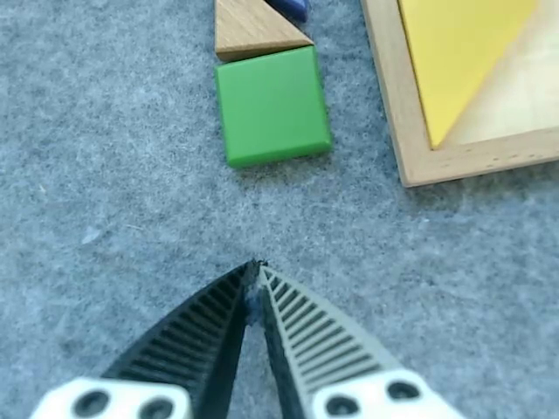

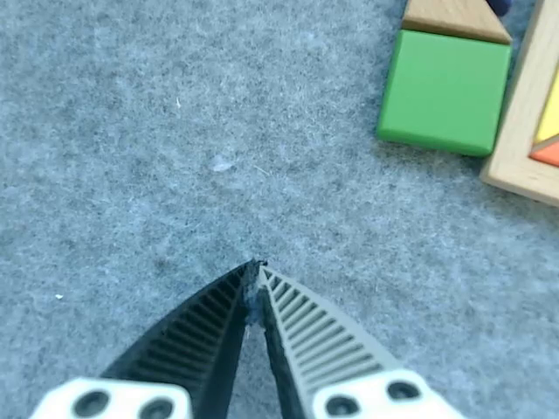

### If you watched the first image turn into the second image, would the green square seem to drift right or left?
right

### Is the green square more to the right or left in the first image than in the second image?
left

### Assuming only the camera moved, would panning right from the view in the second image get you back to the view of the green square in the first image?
yes

